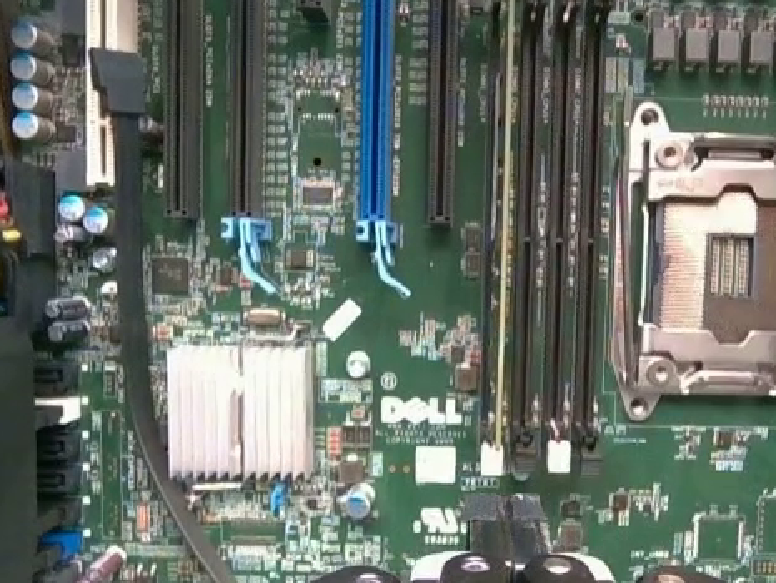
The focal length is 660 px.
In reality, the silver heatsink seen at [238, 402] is 45 mm wide.
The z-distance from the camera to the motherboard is 211 mm.
